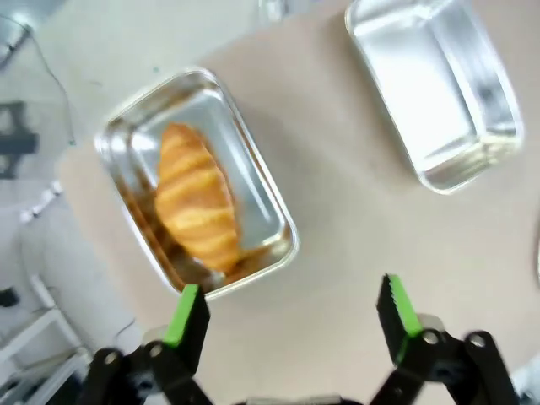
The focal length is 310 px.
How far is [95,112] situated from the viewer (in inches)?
45.86

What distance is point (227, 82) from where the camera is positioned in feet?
0.90

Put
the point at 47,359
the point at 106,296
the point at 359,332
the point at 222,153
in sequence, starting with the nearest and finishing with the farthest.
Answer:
1. the point at 222,153
2. the point at 359,332
3. the point at 106,296
4. the point at 47,359

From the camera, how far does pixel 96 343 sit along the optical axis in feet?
4.58

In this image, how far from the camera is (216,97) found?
0.895 ft

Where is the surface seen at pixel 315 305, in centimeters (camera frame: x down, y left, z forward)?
(10.7, -5.0, 31.8)

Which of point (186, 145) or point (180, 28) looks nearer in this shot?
point (186, 145)

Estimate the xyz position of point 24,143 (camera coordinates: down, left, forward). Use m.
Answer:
(-0.299, 1.162, 1.091)

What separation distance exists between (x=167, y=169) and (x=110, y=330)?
1.49 metres

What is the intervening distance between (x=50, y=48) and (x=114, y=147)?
1489 mm

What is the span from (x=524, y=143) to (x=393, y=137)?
181mm

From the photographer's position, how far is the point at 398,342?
0.10 metres

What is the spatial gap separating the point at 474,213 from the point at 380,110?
6.21 inches

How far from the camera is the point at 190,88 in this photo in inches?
9.94

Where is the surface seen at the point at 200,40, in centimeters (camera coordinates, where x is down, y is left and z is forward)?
(-66.6, 27.9, 108.3)

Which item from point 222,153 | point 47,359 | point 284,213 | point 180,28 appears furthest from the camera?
point 47,359

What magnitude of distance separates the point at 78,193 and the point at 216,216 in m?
0.19

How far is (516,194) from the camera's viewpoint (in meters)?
0.28

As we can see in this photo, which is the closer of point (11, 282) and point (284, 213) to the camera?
point (284, 213)

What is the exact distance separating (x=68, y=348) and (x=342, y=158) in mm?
1893

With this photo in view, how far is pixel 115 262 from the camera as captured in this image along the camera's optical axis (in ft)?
1.06

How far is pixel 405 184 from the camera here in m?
0.29

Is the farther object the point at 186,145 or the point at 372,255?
the point at 372,255
